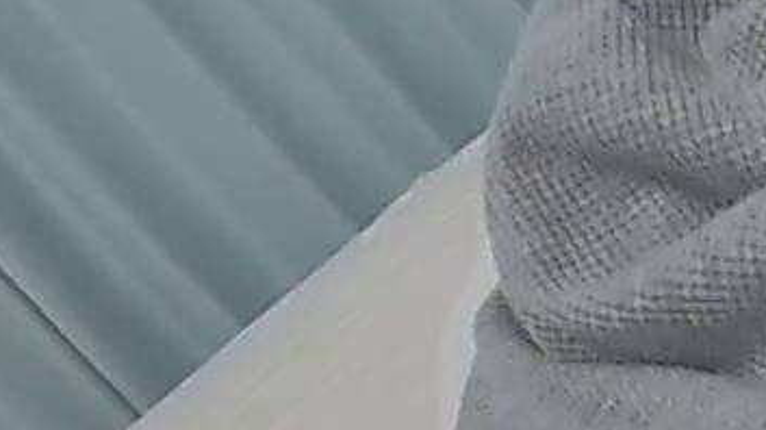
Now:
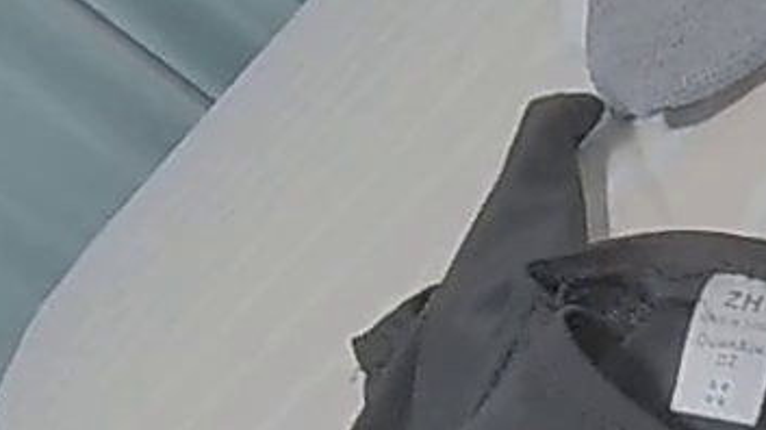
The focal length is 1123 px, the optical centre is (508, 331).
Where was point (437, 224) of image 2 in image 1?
out of view
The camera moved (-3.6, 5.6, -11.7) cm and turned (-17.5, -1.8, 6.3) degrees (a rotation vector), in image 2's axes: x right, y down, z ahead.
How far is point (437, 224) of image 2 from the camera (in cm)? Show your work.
Same point in image 1: out of view, so can't triangulate
Depth: about 48.9 cm
